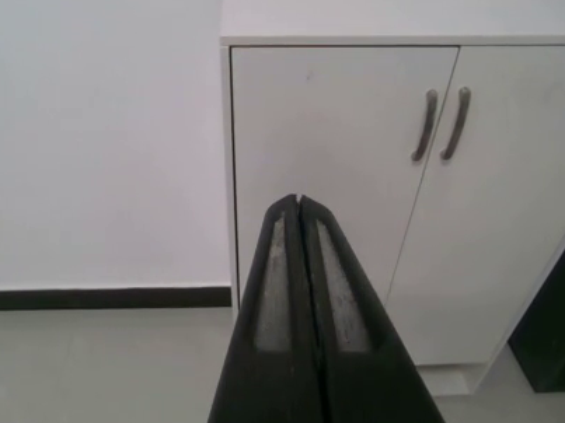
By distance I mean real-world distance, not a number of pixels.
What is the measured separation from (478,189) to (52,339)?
3.330 ft

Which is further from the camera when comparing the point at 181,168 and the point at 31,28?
the point at 181,168

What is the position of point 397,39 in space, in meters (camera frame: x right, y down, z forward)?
(0.121, -0.182, 0.498)

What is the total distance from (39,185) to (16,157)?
0.07 metres

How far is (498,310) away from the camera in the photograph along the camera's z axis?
840mm

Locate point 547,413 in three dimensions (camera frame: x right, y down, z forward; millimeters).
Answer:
(600, 460, 1035)

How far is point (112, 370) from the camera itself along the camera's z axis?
1.04m

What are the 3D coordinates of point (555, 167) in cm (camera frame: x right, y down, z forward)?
(37.1, -5.9, 63.8)

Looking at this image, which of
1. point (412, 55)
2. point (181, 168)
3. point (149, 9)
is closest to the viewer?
point (412, 55)

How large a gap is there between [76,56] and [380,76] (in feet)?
1.73

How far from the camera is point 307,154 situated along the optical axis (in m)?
0.58

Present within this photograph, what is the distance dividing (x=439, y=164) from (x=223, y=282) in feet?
2.25

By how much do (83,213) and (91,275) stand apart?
19.9 centimetres

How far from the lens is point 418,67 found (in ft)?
1.72

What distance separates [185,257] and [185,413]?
355mm

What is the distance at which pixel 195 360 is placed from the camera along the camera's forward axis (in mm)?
1074

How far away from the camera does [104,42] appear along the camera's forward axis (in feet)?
2.47

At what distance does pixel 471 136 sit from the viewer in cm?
59.4

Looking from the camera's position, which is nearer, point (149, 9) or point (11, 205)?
point (149, 9)

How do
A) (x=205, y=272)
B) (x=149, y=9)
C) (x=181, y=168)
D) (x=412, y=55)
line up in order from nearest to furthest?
(x=412, y=55) < (x=149, y=9) < (x=181, y=168) < (x=205, y=272)

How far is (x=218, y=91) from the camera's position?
2.596ft

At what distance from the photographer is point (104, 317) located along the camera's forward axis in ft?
3.77
